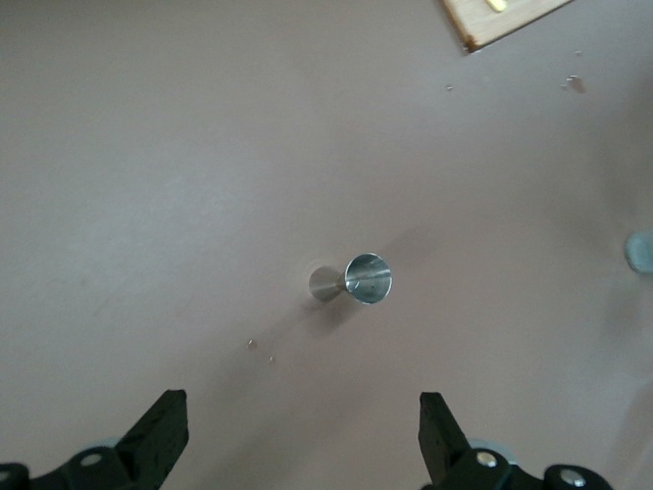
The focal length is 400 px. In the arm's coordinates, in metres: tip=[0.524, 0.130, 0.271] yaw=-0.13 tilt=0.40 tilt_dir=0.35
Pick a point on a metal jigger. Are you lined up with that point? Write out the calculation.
Metal jigger: pixel (352, 280)
Where the gripper would land: (231, 330)
Error right in the picture ≈ 0.109 m
Error up in the picture ≈ 0.053 m
Picture right, in the arm's axes = (cos(yaw), sin(yaw)) = (cos(-0.13), sin(-0.13)) = (0.992, -0.130)
Picture up, in the arm's axes = (-sin(yaw), cos(yaw)) = (0.130, 0.992)
Move = error right × picture right + error up × picture up = 0.109 × (0.992, -0.130) + 0.053 × (0.130, 0.992) = (0.115, 0.038) m
Goal = tip + move = (0.524, 0.130) + (0.115, 0.038) = (0.639, 0.168) m
Distance to move = √(0.115² + 0.038²) = 0.121 m
Lined up (within 0.02 m)? 0.121 ≥ 0.02, so no
